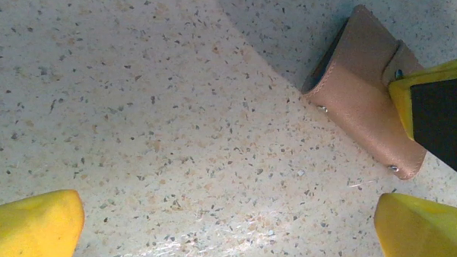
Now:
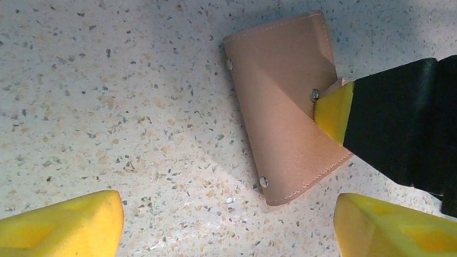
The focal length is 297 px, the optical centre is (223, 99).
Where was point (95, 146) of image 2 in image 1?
[144, 187]
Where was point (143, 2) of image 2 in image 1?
[182, 49]
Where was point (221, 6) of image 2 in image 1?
[256, 44]
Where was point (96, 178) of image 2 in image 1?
[147, 217]
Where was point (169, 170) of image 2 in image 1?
[212, 206]
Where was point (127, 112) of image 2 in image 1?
[171, 153]
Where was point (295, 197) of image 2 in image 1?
hidden
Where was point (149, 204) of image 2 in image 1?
[195, 240]
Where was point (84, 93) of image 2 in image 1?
[132, 139]
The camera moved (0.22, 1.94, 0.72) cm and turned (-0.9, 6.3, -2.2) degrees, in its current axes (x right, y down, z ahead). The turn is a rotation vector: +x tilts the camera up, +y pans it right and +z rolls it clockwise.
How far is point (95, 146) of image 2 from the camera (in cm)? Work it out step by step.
In image 1: (144, 187)
Lens distortion: small
Corrected for the turn = (144, 187) rotated by (0.9, -6.3, 2.2) degrees = (105, 181)
Parallax in y = 181 - 146 = 35 px
Pixels from centre = 181 - 99 = 82 px
Depth = (focal length · move down - pixels from centre · move ahead) / parallax = (297 · 1.94 - 82 · 0.72) / 35 = (576.18 - 59.04) / 35 = 517.14 / 35 = 14.8 cm
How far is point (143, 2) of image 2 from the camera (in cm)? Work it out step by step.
In image 1: (182, 49)
Lens distortion: small
Corrected for the turn = (182, 49) rotated by (0.9, -6.3, 2.2) degrees = (150, 41)
Parallax in y = 41 - 2 = 39 px
Pixels from centre = 41 - 99 = -58 px
Depth = (focal length · move down - pixels from centre · move ahead) / parallax = (297 · 1.94 - (-58) · 0.72) / 39 = (576.18 - (-41.76)) / 39 = 617.94 / 39 = 15.8 cm
